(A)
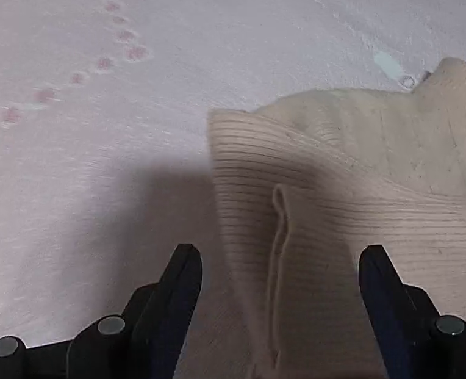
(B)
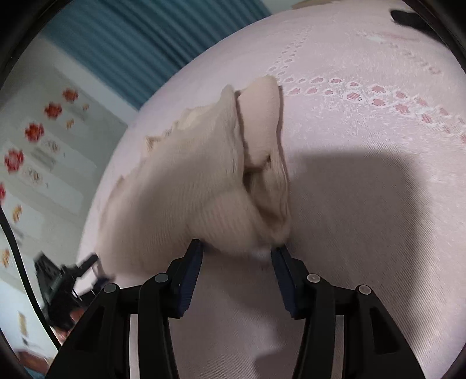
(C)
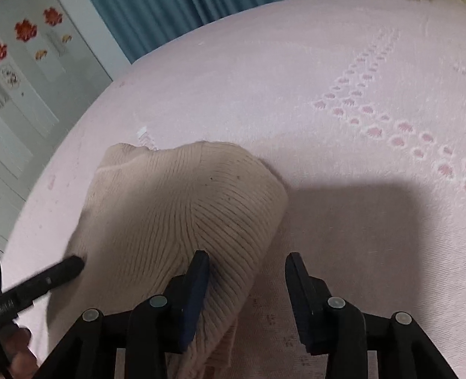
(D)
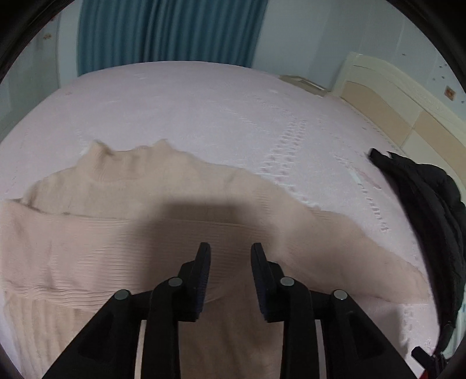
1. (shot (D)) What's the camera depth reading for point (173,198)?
About 223 millimeters.
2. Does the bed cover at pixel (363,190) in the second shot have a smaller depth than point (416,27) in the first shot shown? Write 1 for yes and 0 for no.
1
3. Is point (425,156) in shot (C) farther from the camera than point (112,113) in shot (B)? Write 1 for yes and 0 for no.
0
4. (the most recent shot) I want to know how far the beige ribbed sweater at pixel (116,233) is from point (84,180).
About 125 millimeters.
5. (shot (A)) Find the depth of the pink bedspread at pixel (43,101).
About 213 millimeters.
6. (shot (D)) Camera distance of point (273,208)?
About 246 millimeters.
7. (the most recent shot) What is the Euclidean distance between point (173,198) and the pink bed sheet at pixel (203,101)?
About 356 millimeters.
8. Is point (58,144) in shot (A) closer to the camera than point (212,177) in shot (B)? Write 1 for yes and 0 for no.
0
